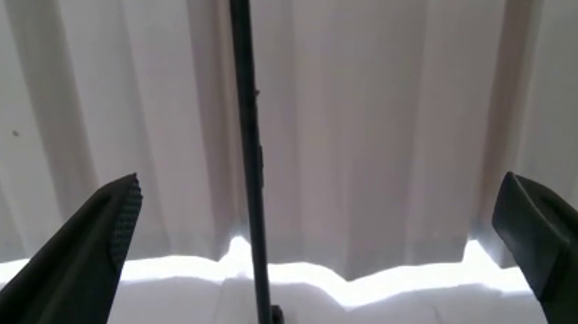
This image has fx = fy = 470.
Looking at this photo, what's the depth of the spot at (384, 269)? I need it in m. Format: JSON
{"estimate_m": 1.200}
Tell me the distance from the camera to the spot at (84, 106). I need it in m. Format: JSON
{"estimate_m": 1.095}
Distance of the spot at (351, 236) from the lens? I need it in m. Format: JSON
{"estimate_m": 1.173}
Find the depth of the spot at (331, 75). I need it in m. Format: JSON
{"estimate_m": 1.040}
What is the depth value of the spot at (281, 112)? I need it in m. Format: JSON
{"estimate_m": 1.090}
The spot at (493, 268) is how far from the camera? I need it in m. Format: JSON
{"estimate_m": 1.179}
